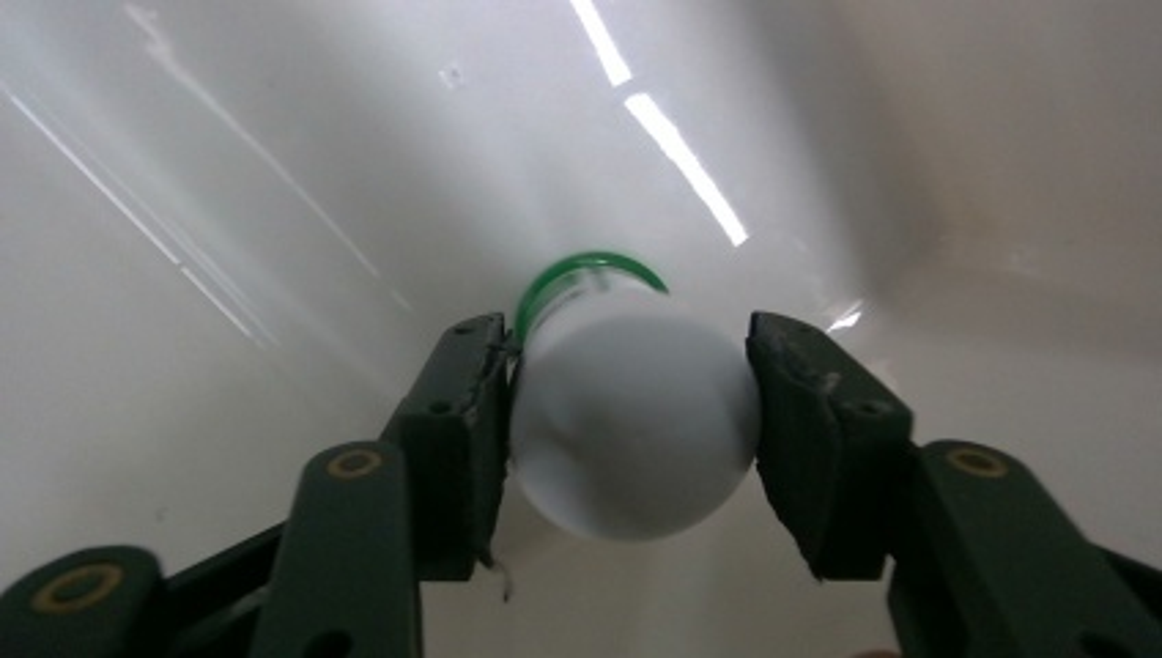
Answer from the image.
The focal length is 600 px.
**Question:** Jaw opening for the white ball (millimeters)? Digits only.
**Answer:** 36

**Question:** How far away does the white ball sit from the point where this was shot (millimeters)? Digits only.
**Answer:** 85

